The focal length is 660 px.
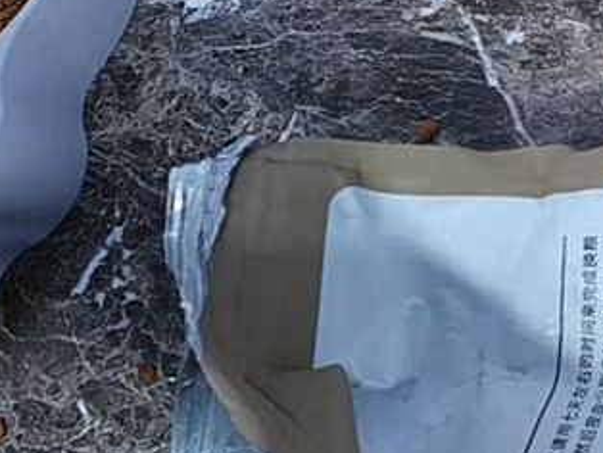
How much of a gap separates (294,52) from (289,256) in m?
0.174

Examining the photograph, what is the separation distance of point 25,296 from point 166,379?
0.091m

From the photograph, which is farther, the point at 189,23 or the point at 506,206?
the point at 189,23

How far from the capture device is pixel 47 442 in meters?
0.266

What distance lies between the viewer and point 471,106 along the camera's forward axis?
257mm

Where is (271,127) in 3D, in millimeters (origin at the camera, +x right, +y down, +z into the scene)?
(-13, -43, 284)

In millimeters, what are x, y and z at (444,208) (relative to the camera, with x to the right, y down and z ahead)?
(33, -4, 150)

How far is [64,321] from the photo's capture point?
0.285 metres

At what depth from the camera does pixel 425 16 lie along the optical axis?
280mm

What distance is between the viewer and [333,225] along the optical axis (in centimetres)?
15.1

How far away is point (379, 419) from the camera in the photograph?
134 millimetres

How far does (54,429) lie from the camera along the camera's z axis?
0.267 meters

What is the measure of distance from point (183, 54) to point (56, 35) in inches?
2.60

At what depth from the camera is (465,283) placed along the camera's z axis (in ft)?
0.471

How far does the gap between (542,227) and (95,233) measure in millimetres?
216

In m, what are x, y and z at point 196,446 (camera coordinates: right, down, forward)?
(-0.037, 0.076, 0.219)

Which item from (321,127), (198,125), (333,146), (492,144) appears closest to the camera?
(333,146)

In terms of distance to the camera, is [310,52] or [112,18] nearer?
[310,52]

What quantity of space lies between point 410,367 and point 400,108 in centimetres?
15.1

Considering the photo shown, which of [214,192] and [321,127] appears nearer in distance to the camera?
[214,192]

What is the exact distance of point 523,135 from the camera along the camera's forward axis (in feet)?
0.807

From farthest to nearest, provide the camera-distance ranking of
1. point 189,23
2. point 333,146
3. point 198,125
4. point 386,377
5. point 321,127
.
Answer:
point 189,23 → point 198,125 → point 321,127 → point 333,146 → point 386,377

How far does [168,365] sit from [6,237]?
0.106 metres
